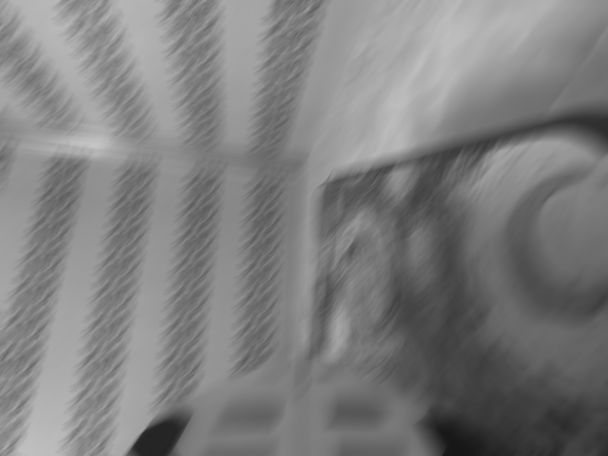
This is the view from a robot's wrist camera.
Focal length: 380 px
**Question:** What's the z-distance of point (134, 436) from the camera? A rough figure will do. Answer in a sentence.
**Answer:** Looking through the camera, point (134, 436) is about 0.63 m away.

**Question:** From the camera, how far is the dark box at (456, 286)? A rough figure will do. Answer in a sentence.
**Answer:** The picture puts the dark box at (456, 286) at a depth of 0.08 m.

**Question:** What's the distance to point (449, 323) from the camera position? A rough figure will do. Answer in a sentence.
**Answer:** From where the picture was taken, point (449, 323) is about 0.08 m away.

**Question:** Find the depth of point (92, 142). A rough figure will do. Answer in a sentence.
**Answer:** Point (92, 142) appears at a camera distance of 0.75 m.

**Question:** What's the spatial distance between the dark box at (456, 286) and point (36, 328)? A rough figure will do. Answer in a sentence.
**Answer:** Between the dark box at (456, 286) and point (36, 328), the distance is 0.78 m.

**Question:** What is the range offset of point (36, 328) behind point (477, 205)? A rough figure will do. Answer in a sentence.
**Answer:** Point (36, 328) sits deeper in the scene than point (477, 205), by 0.58 m.

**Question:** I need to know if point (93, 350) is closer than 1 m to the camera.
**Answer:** Yes

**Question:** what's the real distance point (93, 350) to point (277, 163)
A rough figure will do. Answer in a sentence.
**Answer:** From point (93, 350) to point (277, 163) it is 0.50 m.

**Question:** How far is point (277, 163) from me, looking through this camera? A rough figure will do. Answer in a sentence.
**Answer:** The distance between the lens and point (277, 163) is 0.82 m.

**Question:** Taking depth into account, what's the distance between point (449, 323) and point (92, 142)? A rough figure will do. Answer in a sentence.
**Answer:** Measured in 3D, the distance from point (449, 323) to point (92, 142) is 0.84 m.

